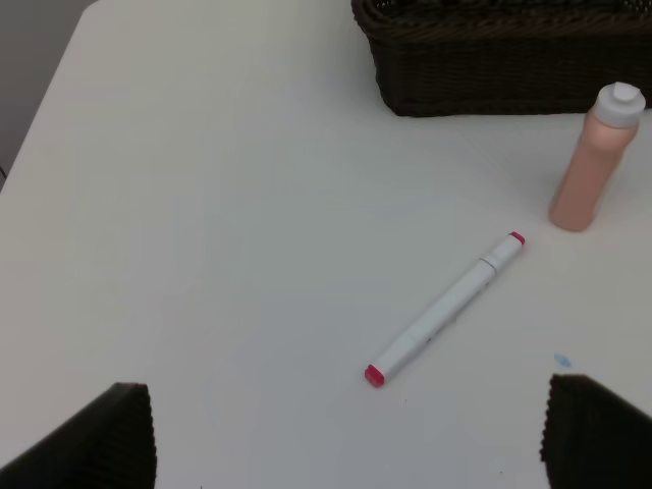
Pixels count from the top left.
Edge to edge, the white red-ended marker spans 0.6 inches.
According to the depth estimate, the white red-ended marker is 15.1 inches from the camera.
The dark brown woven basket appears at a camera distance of 17.6 inches.
